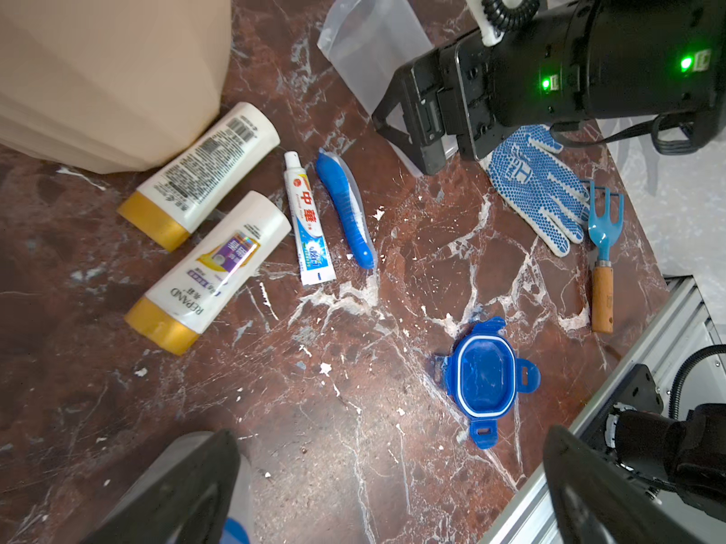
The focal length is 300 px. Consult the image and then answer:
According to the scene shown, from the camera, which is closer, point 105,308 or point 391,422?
point 105,308

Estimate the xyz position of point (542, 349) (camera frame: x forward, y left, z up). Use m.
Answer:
(0.347, -0.215, -0.087)

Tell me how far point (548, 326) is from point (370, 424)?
24.5cm

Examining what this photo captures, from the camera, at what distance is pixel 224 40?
179mm

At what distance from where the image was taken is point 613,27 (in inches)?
5.19

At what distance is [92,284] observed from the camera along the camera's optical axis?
0.735ft

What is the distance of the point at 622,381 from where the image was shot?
0.380 meters

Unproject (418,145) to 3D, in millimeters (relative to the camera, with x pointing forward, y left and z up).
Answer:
(206, -39, 81)

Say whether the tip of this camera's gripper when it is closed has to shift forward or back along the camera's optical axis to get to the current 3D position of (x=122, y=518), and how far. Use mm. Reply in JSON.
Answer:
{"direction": "back", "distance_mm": 26}

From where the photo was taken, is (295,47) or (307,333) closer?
(307,333)

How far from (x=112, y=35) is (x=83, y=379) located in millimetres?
198

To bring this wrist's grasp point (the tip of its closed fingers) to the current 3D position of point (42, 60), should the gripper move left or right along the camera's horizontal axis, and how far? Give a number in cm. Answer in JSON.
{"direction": "left", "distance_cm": 11.8}

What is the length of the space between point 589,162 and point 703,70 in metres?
0.372

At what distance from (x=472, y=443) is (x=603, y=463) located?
262mm

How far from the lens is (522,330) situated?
0.340 metres

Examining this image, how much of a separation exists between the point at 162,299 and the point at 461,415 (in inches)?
10.80

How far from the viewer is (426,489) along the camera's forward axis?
280mm

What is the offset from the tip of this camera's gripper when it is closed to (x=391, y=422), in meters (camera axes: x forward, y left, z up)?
(0.183, -0.019, -0.079)

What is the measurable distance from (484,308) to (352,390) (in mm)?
166

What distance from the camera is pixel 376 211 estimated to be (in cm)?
29.9

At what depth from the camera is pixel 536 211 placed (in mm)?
365

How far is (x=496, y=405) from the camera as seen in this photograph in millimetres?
313

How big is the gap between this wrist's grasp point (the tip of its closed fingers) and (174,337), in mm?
180

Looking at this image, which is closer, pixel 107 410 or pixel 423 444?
pixel 107 410

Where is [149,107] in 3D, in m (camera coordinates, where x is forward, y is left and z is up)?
(0.166, 0.108, 0.079)
